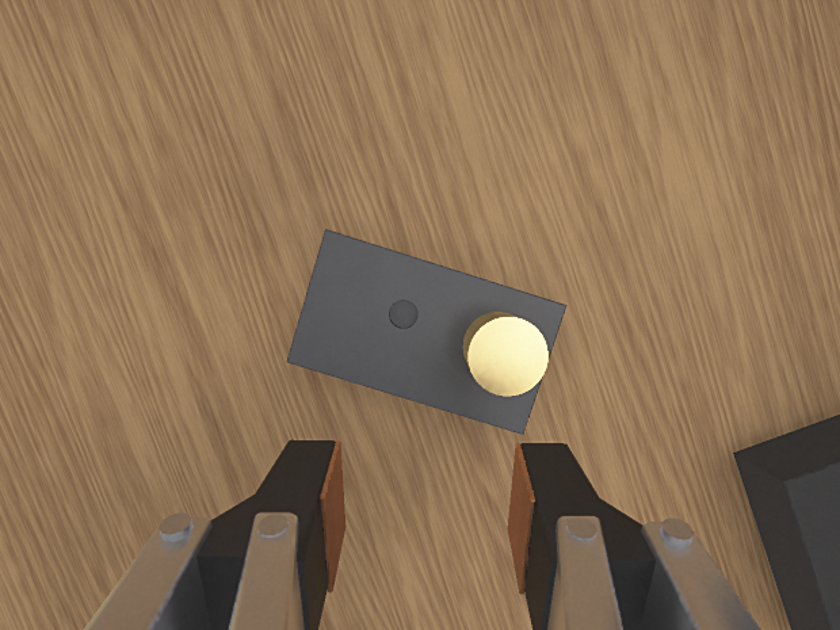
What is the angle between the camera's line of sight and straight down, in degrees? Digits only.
4

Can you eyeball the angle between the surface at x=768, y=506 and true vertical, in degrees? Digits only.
0

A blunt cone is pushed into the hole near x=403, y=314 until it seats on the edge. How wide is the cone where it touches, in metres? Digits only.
0.01

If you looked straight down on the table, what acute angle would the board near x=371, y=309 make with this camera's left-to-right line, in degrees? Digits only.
17

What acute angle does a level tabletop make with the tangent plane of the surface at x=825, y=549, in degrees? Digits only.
0

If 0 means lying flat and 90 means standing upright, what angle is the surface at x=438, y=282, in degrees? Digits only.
0

